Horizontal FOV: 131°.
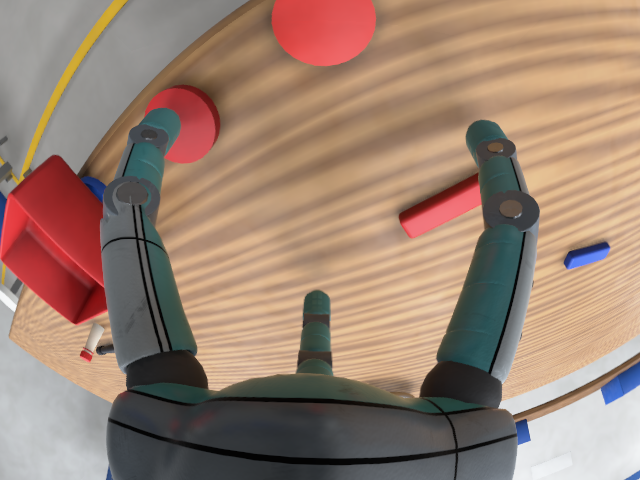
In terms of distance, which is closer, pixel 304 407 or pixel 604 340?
pixel 304 407

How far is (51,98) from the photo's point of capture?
0.693 m

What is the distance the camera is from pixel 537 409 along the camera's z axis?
3.973 ft

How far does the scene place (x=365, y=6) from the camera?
0.282ft

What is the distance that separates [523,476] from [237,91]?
471.6 centimetres

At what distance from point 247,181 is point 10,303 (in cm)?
245.4

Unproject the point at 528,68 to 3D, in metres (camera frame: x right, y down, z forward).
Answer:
(0.111, -0.091, 0.099)

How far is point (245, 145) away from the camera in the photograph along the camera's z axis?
142 millimetres

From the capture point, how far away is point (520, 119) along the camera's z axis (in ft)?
0.393

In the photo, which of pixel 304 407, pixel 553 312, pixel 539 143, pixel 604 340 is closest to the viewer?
pixel 304 407

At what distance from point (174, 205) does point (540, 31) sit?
245 millimetres

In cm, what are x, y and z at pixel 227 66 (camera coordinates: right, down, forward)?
(-4.5, -8.4, 11.2)

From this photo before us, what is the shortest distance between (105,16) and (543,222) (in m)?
1.236

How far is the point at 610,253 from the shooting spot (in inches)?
7.44

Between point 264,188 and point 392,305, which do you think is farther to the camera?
point 392,305

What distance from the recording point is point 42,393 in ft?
7.644

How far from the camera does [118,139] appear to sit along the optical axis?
136mm

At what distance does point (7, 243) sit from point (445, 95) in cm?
34.8

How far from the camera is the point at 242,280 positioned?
222 millimetres

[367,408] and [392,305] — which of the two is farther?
[392,305]

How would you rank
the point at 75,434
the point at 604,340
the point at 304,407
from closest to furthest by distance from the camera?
the point at 304,407 → the point at 604,340 → the point at 75,434

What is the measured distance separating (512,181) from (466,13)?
0.089 meters

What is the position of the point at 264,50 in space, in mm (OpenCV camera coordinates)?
(-26, -88, 107)
